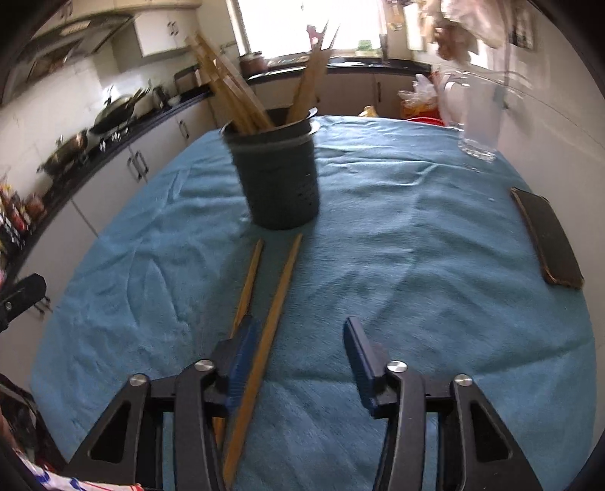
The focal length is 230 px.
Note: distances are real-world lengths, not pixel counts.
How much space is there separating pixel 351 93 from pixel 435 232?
1301mm

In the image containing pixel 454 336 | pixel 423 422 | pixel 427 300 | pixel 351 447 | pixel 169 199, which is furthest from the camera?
pixel 169 199

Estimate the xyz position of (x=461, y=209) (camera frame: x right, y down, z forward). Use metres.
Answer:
(0.182, -0.058, 0.207)

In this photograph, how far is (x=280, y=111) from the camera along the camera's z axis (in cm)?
19.0

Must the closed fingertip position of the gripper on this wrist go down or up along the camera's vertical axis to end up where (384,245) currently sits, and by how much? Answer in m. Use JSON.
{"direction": "up", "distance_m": 0.050}

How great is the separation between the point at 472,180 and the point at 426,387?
30.3 cm

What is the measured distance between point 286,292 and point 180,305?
0.10 meters

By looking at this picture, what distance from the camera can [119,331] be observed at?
0.17 m

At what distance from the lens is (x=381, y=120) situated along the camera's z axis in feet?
1.32

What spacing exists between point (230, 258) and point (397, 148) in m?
0.30

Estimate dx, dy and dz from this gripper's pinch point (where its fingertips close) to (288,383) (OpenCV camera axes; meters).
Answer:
(-0.007, 0.041, 0.004)

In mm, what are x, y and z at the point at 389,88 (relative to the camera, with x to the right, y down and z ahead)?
(515, -979, 969)

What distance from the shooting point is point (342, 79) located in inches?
39.62

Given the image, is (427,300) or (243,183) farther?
(243,183)

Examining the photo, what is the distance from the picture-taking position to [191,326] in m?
0.17

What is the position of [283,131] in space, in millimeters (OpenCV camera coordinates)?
(-10, -94, 149)

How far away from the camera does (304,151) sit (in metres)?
0.17

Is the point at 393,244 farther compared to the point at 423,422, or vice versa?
the point at 393,244

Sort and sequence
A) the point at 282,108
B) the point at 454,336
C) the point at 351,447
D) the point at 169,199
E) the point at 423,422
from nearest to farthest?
the point at 423,422
the point at 351,447
the point at 454,336
the point at 282,108
the point at 169,199

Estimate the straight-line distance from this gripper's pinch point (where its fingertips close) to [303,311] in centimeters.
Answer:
3.7

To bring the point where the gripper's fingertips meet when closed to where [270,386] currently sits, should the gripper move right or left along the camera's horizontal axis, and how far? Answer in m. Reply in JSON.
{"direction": "left", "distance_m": 0.019}

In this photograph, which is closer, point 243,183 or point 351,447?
point 351,447

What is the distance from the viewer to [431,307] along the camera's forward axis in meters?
0.15

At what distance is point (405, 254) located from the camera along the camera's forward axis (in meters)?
0.18

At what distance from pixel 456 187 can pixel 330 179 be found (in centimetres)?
16.4

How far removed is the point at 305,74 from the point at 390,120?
34.1 centimetres

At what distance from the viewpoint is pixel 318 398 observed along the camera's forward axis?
0.12 m
